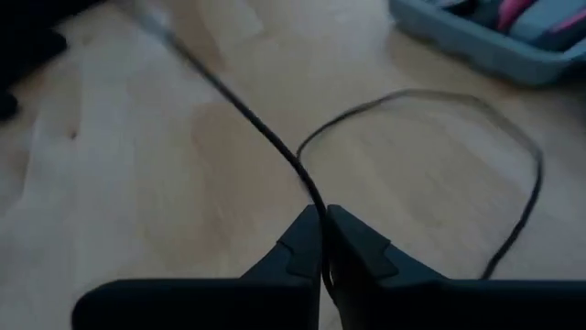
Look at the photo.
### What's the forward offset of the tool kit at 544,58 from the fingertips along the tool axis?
49 millimeters

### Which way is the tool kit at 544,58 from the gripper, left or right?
Right

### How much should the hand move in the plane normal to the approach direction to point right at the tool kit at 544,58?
Right 104 millimeters, up 55 millimeters

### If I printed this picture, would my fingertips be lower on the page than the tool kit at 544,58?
Yes

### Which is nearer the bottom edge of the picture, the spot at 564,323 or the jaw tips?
The spot at 564,323

